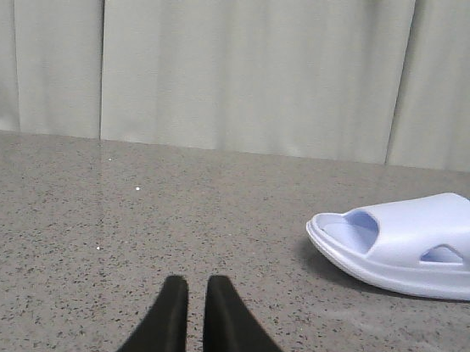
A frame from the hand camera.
1. How far does the slipper at 403,246 lie from the point of view of this shot? Give it in millimeters. Format: JSON
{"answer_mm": 294}
2. How far should you strafe to line up with the slipper at 403,246? Give it in millimeters. Format: JSON Positive means right.
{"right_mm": 145}
